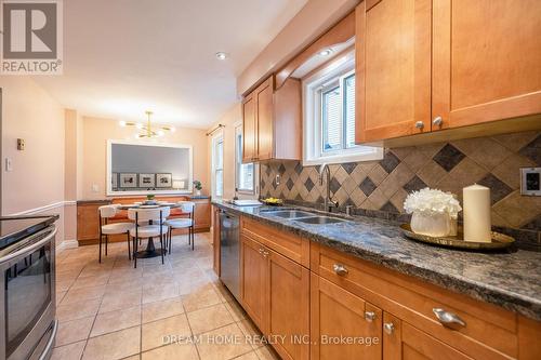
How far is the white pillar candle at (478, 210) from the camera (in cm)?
90.7
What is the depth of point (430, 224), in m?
0.993
